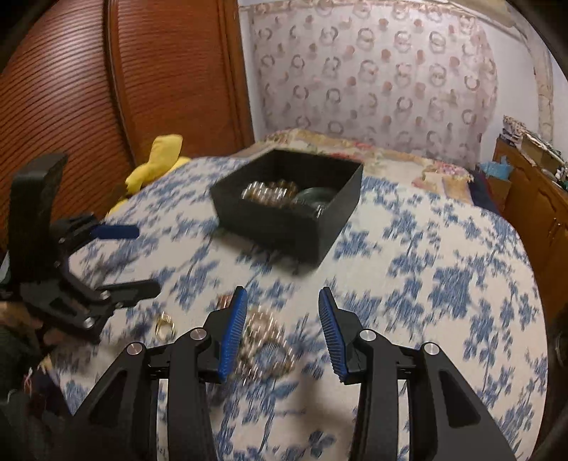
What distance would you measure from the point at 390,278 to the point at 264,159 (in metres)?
0.212

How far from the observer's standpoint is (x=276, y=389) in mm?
122

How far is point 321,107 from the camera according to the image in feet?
5.835

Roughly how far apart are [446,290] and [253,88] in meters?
2.386

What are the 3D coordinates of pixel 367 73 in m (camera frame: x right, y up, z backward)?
(0.730, 1.433, -1.376)

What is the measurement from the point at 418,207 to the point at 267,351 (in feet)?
0.850

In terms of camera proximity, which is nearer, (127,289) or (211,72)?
(127,289)

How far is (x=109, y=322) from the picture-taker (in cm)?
16.1

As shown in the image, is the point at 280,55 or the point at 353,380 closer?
the point at 353,380

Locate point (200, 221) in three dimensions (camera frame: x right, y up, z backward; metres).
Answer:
(-0.109, 0.024, -0.274)

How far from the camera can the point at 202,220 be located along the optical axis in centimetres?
27.5

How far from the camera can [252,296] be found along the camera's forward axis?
0.183 m

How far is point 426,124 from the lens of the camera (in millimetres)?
1413

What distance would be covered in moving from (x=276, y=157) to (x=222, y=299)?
206 mm

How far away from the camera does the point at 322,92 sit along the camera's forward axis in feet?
5.504

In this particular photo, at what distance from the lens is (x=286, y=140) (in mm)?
1250

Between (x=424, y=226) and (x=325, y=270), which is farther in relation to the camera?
(x=424, y=226)

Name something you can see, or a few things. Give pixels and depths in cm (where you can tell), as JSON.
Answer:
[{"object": "blue floral bedspread", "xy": [443, 283], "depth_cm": 16.5}, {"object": "black box", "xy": [287, 209], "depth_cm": 17.5}, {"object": "beaded bracelet", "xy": [264, 346]}]
